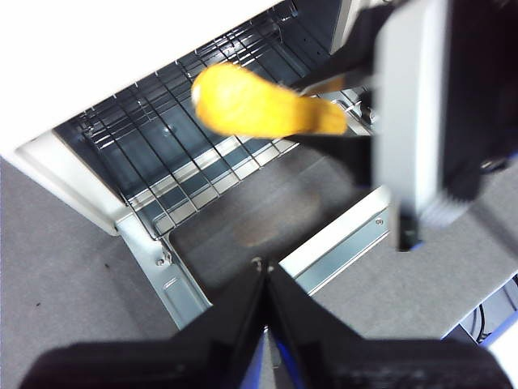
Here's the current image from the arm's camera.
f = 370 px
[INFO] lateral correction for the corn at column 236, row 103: 0.6 inches left
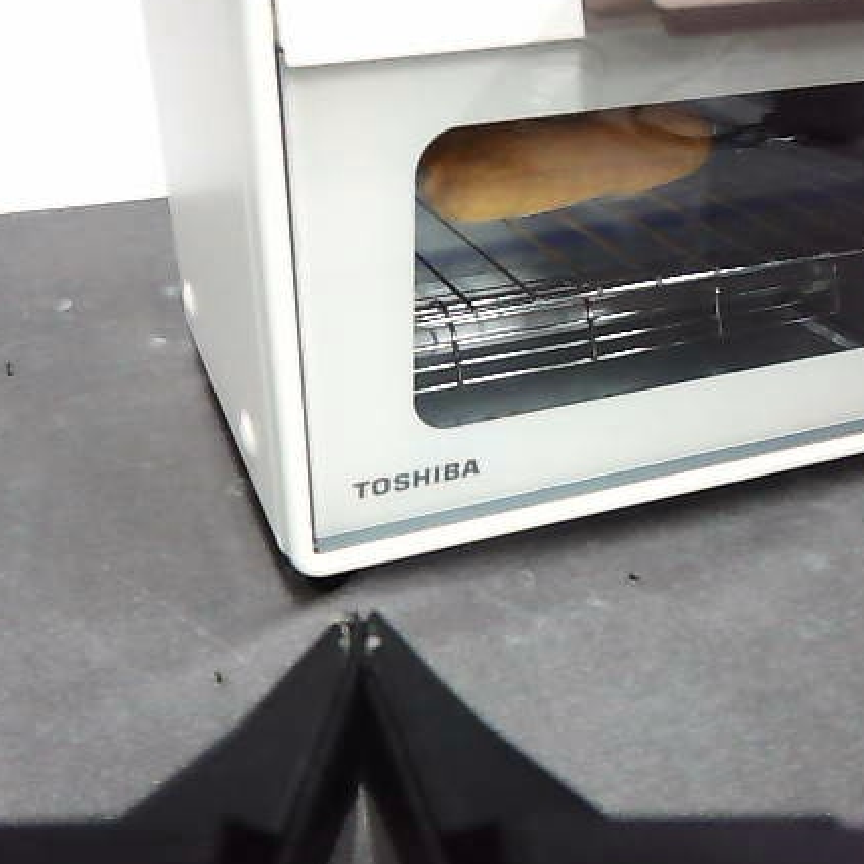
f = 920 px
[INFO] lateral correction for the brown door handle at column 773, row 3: 3.6 inches right
